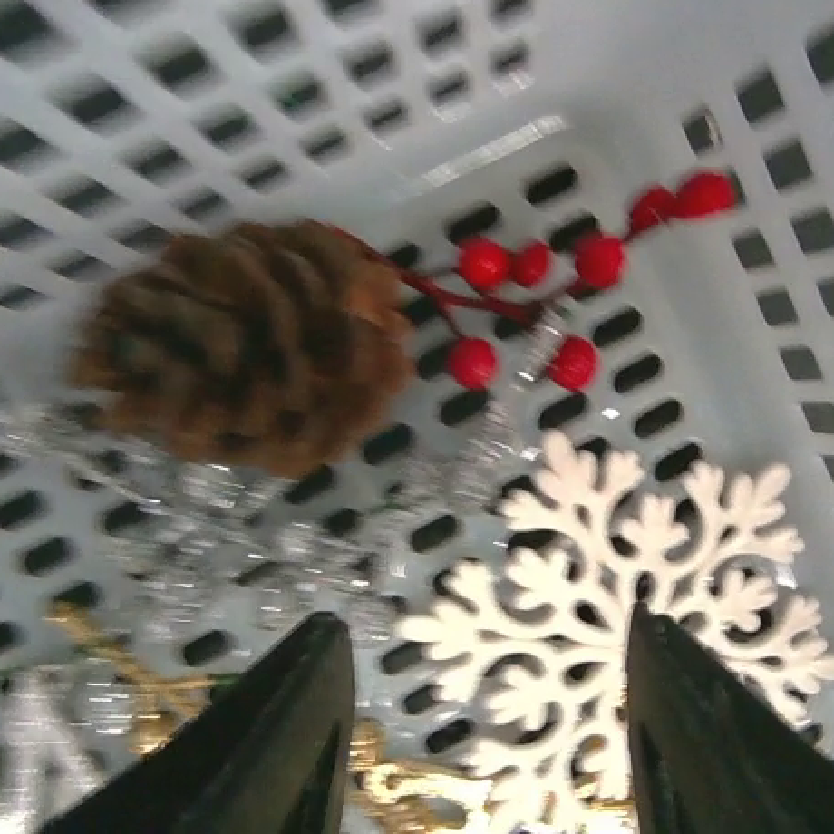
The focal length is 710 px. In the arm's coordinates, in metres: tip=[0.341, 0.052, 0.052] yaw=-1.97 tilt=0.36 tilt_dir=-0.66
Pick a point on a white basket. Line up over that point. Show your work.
White basket: pixel (98, 107)
Spot straight below the gripper: (478, 564)
Gap right in the image ≈ -0.045 m
Gap up in the image ≈ 0.067 m
Image right, in the arm's axes = (cos(yaw), sin(yaw)) = (cos(-1.97), sin(-1.97)) = (-0.389, -0.921)
Image up, in the arm's axes = (-sin(yaw), cos(yaw)) = (0.921, -0.389)
Move = gap right · image right + gap up · image up = -0.045 · (-0.389, -0.921) + 0.067 · (0.921, -0.389) = (0.079, 0.015) m
New position = tip + move = (0.341, 0.052) + (0.079, 0.015) = (0.420, 0.067) m
Distance to move = √(0.079² + 0.015²) = 0.080 m
Lined up already (within 0.02 m)? 0.080 ≥ 0.02, so no
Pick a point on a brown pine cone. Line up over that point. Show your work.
Brown pine cone: pixel (252, 349)
Spot straight below the gripper: (478, 564)
Gap right in the image ≈ -0.031 m
Gap up in the image ≈ 0.040 m
Image right, in the arm's axes = (cos(yaw), sin(yaw)) = (cos(-1.97), sin(-1.97)) = (-0.389, -0.921)
Image up, in the arm's axes = (-sin(yaw), cos(yaw)) = (0.921, -0.389)
Move = gap right · image right + gap up · image up = -0.031 · (-0.389, -0.921) + 0.040 · (0.921, -0.389) = (0.049, 0.013) m
New position = tip + move = (0.341, 0.052) + (0.049, 0.013) = (0.390, 0.065) m
Distance to move = √(0.049² + 0.013²) = 0.051 m
Lined up already (within 0.02 m)? 0.051 ≥ 0.02, so no
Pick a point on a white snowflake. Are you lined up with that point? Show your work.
White snowflake: pixel (553, 617)
Spot straight below the gripper: (478, 564)
Gap right in the image ≈ 0.014 m
Gap up in the image ≈ -0.010 m
Image right, in the arm's axes = (cos(yaw), sin(yaw)) = (cos(-1.97), sin(-1.97)) = (-0.389, -0.921)
Image up, in the arm's axes = (-sin(yaw), cos(yaw)) = (0.921, -0.389)
Move = gap right · image right + gap up · image up = 0.014 · (-0.389, -0.921) + (-0.010) · (0.921, -0.389) = (-0.015, -0.009) m
New position = tip + move = (0.341, 0.052) + (-0.015, -0.009) = (0.326, 0.043) m
Distance to move = √((-0.015)² + (-0.009)²) = 0.017 m
Lined up (within 0.02 m)? 0.017 < 0.02, so yes
